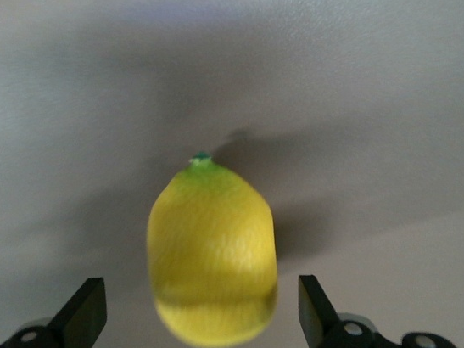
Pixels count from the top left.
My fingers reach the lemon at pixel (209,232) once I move 0 cm right, 3 cm up and 3 cm back.
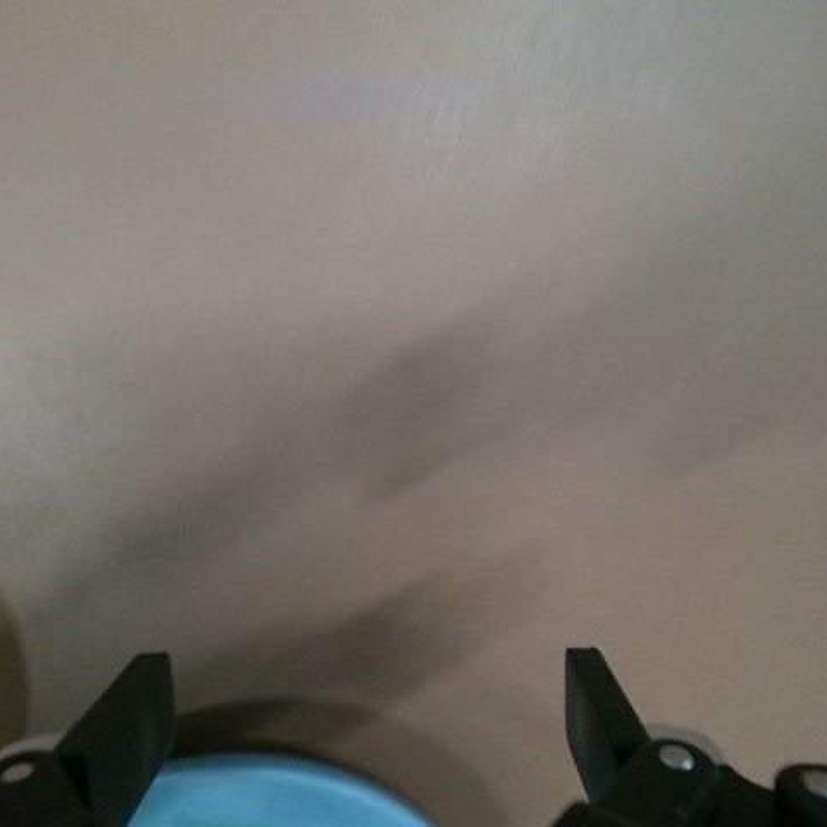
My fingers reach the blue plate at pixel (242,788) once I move 5 cm left, 8 cm down and 7 cm forward.
